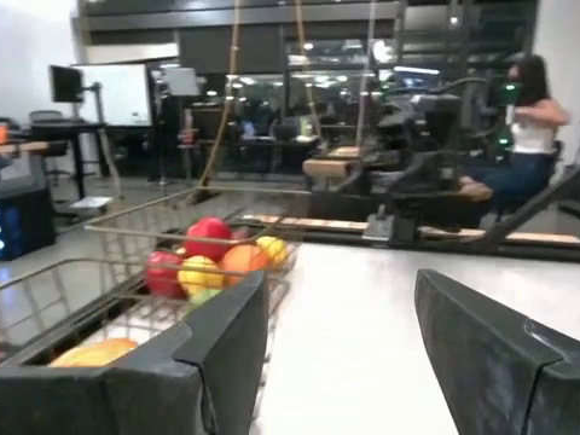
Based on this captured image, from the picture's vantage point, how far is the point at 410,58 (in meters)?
4.489

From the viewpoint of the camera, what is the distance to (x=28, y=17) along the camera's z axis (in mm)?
4490

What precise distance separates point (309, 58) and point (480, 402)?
15.989ft

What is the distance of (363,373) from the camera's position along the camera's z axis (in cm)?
39.1

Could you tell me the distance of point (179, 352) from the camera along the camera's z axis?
63mm

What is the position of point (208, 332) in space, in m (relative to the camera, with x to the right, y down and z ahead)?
(-0.014, 0.021, 0.070)

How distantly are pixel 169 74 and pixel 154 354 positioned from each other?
5070mm

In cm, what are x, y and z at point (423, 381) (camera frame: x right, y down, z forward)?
(13.1, 16.1, 37.6)

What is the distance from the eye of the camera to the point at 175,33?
4.738 metres

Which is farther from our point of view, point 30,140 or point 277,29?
point 277,29

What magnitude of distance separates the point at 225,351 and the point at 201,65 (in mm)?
5090

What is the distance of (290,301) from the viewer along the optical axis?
550 millimetres

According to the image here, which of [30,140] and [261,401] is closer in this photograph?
[261,401]

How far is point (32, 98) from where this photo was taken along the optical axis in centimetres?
454.1

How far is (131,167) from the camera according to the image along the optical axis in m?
5.005

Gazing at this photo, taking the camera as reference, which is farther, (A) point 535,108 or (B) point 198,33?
(B) point 198,33

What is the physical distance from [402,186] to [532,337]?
466mm
